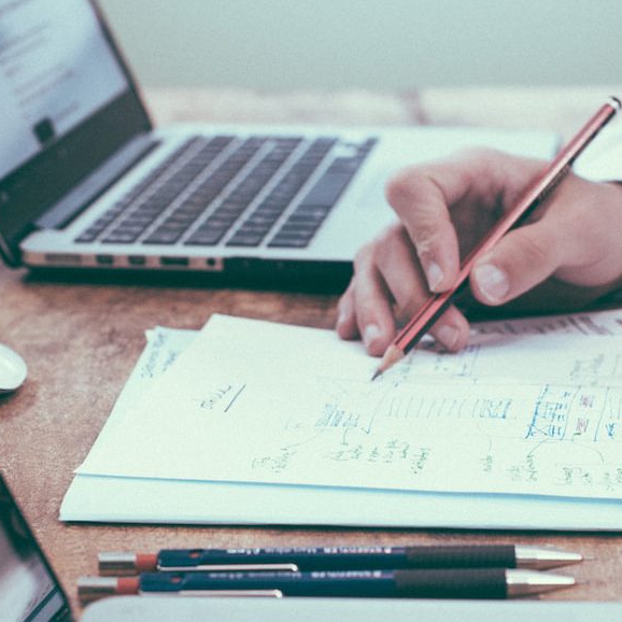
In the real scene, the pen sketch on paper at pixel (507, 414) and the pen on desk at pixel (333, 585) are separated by 10.9 cm, point to point.
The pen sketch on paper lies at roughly 41.6 cm from the camera.
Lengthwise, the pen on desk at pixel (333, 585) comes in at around 13.6 cm.
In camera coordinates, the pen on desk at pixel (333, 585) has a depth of 33.1 cm.
